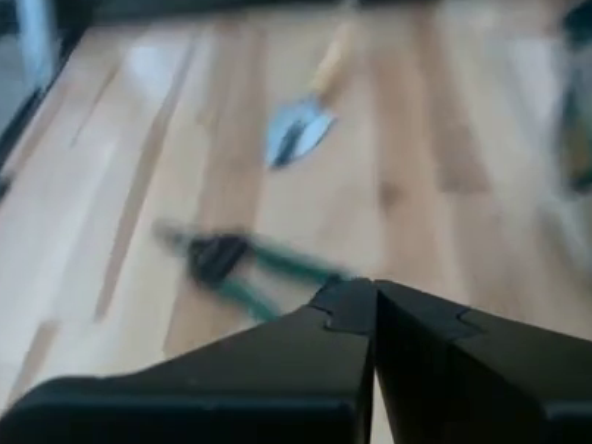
please estimate depth for the point at 248,296
Use a full sentence.
The camera is separated from the point at 248,296 by 30.2 cm.

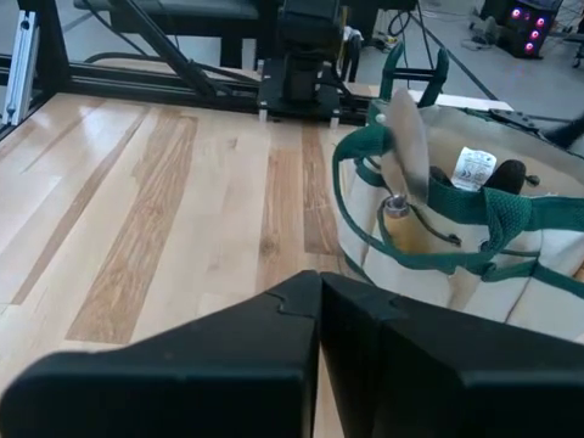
please estimate depth for the point at 65,185
Use a full sentence.
The camera is separated from the point at 65,185 by 41.0 cm.

